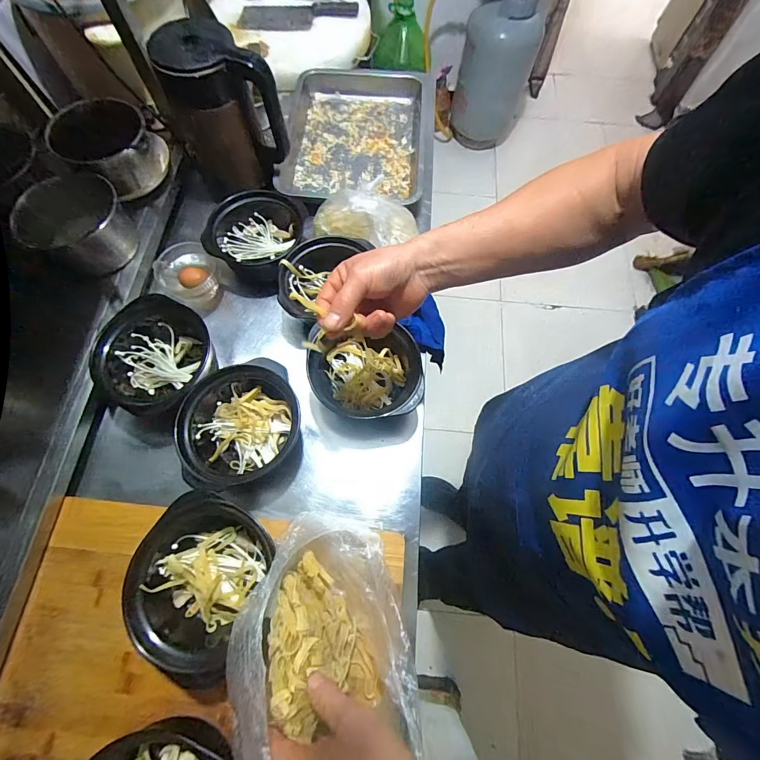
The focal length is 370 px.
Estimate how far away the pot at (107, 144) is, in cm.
64.5
